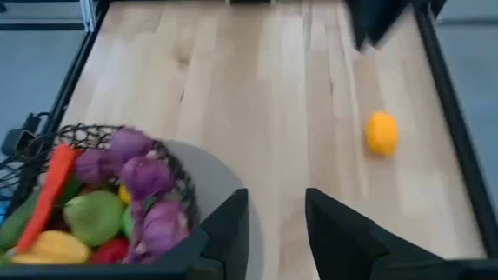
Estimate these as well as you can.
- Answer false or true: the orange carrot is to the right of the yellow lemon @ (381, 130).
- False.
- Suppose a bug flipped the camera feed horizontally. Would the yellow lemon then show up to the left or right of the orange carrot?
- Left.
- Should a planner that only sees the right half of the picture be able to grasp the green pear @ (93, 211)?
- No.
- If you slide a sheet of paper down over the printed photo from its top edge, which of the green pear or the orange carrot gets hidden first?
- The orange carrot.
